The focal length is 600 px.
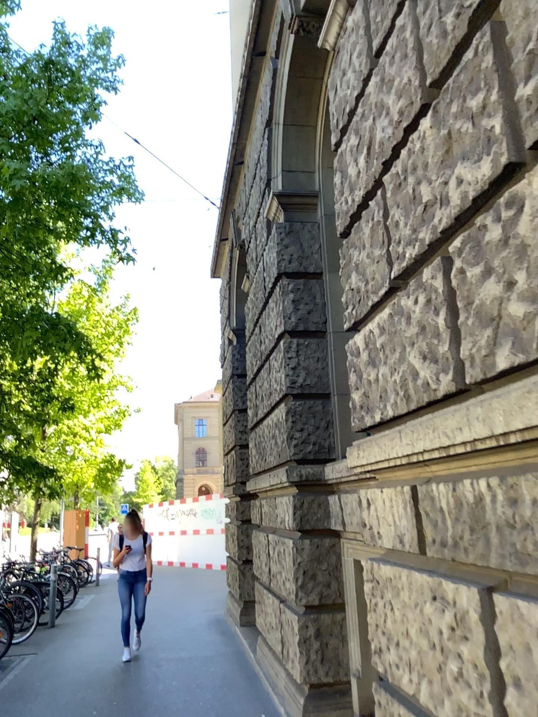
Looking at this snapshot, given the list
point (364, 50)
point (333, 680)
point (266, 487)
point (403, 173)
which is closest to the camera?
point (403, 173)

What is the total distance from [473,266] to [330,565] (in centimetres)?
320

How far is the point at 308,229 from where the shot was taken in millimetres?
4996

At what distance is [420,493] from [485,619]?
1.67ft

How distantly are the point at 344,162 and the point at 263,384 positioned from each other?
2344mm

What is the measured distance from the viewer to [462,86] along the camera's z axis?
178 centimetres

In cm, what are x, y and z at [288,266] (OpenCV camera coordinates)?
(15, -74, 488)

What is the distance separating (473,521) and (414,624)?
2.03 ft

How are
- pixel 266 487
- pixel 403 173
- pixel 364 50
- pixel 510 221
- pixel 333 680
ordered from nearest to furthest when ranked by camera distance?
pixel 510 221, pixel 403 173, pixel 364 50, pixel 333 680, pixel 266 487

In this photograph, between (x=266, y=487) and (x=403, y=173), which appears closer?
(x=403, y=173)

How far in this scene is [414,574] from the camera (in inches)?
83.5

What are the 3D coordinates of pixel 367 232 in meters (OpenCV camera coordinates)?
(0.43, -0.55, 2.63)

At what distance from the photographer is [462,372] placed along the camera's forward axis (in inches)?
70.1

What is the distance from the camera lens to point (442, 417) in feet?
6.16

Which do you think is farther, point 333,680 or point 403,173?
point 333,680

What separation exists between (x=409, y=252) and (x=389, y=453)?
2.57 ft

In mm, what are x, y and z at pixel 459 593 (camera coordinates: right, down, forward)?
(571, 715, 1797)

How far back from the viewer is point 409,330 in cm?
219

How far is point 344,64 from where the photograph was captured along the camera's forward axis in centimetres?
296

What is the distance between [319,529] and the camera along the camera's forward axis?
14.3ft

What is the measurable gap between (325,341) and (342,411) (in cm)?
61

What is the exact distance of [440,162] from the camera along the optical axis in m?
1.93
